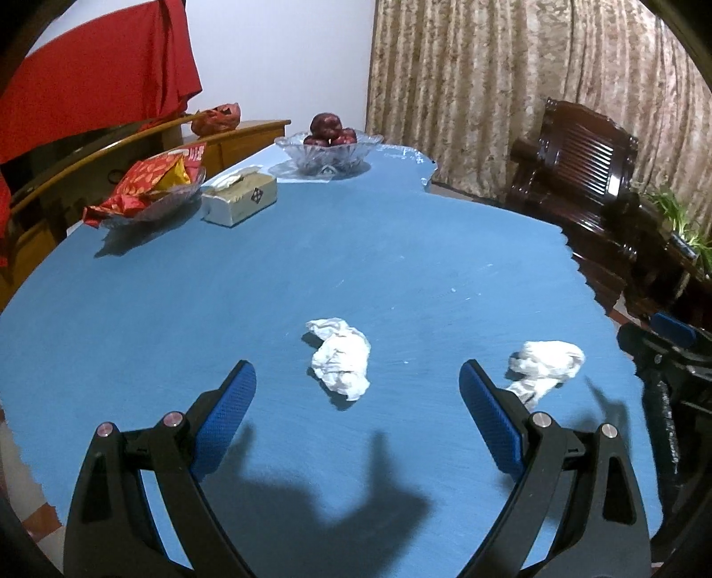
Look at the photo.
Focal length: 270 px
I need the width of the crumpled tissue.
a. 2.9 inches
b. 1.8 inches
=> b
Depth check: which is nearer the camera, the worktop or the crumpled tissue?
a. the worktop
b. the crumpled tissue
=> b
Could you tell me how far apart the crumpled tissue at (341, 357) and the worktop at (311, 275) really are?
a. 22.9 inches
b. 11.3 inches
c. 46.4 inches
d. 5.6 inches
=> d
